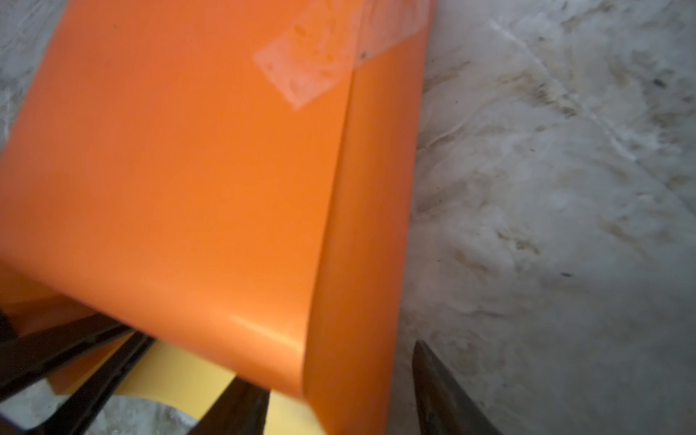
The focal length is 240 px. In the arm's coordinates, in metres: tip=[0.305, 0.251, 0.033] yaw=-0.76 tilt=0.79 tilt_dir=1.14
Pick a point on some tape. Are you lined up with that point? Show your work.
Tape: at (319, 57)
Going straight down, the gripper lands at: (356, 345)
Offset right in the image: about 0.012 m (measured parallel to the ground, though from here the point appears left of the landing spot)
Offset up in the image: about 0.071 m
Image right, in the arm's axes = (cos(yaw), sin(yaw)) = (cos(-0.76), sin(-0.76)) = (0.725, -0.689)
Image up, in the arm's axes = (-sin(yaw), cos(yaw)) = (0.689, 0.725)
Move = offset right * image right + offset up * image up = 0.012 * (0.725, -0.689) + 0.071 * (0.689, 0.725) = (0.058, 0.043) m
New position = tip + move = (0.305, 0.251) + (0.058, 0.043) = (0.363, 0.294) m
Length of the move = sqrt(0.058^2 + 0.043^2) = 0.072 m
Lined up (within 0.02 m)? 0.072 >= 0.02, so no
